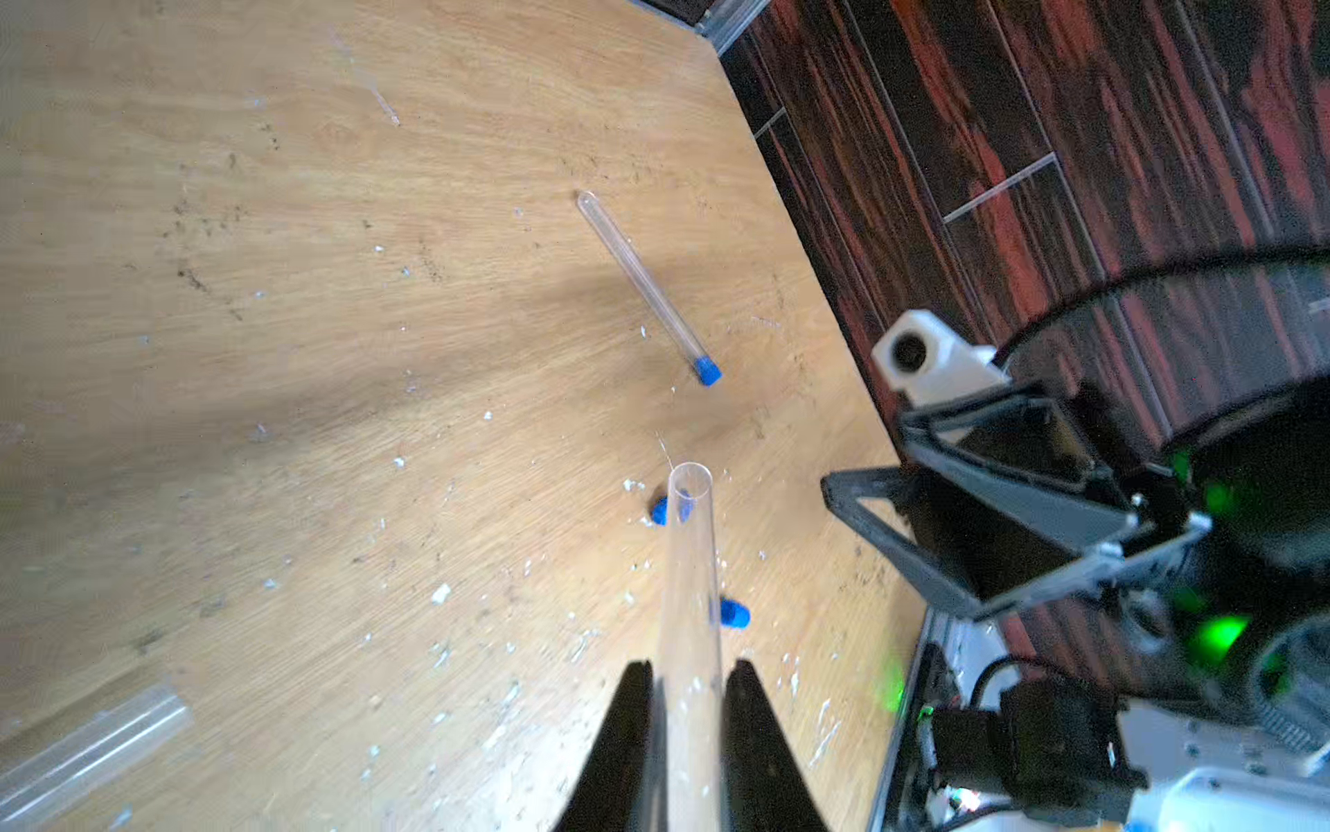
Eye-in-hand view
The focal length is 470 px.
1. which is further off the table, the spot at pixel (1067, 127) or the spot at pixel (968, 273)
The spot at pixel (1067, 127).
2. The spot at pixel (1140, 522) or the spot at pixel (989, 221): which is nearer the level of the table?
The spot at pixel (989, 221).
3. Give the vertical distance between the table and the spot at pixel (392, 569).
About 0.0 inches.
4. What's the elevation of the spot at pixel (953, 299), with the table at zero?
About 4.9 inches.
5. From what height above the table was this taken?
About 8.9 inches.
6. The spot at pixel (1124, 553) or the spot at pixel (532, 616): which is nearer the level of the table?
The spot at pixel (532, 616).
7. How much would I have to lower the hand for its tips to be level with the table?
About 5.8 inches.
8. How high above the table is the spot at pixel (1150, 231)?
About 11.8 inches.
